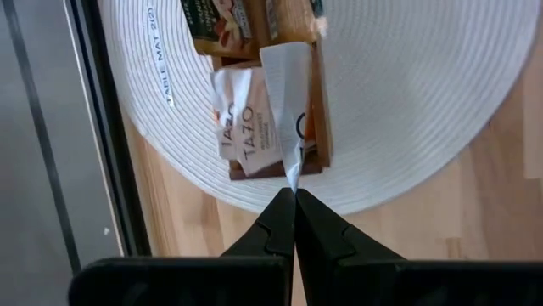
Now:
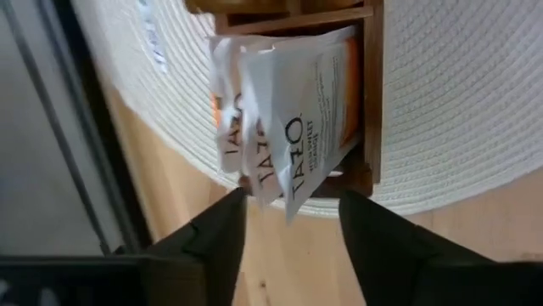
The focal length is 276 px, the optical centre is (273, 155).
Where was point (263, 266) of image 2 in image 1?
hidden
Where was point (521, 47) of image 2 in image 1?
[412, 82]
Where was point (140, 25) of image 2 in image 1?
[156, 75]
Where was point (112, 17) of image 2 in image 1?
[136, 70]
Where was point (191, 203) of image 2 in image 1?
[187, 215]
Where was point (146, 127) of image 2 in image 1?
[154, 152]
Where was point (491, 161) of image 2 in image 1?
[411, 162]
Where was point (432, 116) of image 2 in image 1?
[365, 131]
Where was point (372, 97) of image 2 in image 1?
[312, 112]
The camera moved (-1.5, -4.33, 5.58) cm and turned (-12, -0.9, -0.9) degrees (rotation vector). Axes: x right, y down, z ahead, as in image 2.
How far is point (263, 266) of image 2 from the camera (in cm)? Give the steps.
Same point in image 1: hidden, so can't triangulate
Estimated depth ≈ 24.8 cm
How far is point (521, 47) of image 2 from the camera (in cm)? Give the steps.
Same point in image 1: (412, 82)
Lens distortion: small
Without the rotation = (412, 82) rotated by (12, 0.9, 0.9) degrees = (431, 17)
Shift in x = 431 - 521 = -90 px
Pixels from centre = 431 - 273 = 158 px
Depth = (focal length * move right - pixels from centre * move ahead) / shift = (276 * (-1.5) - 158 * 5.58) / (-90) = (-414 - 881.64) / (-90) = -1295.64 / (-90) = 14.4 cm
